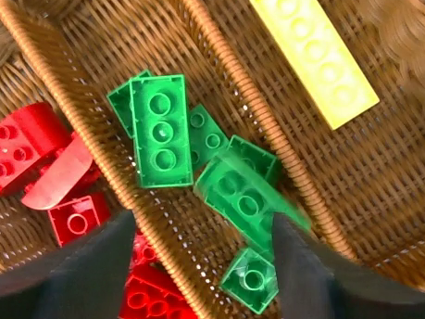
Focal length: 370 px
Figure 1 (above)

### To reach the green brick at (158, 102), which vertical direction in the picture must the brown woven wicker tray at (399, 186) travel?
Up.

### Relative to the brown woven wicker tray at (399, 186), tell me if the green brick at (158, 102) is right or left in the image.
Left.

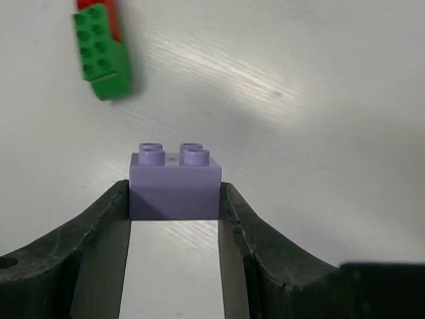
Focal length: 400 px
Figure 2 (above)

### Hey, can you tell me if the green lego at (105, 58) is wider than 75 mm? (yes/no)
No.

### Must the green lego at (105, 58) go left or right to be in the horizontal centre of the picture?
Right.

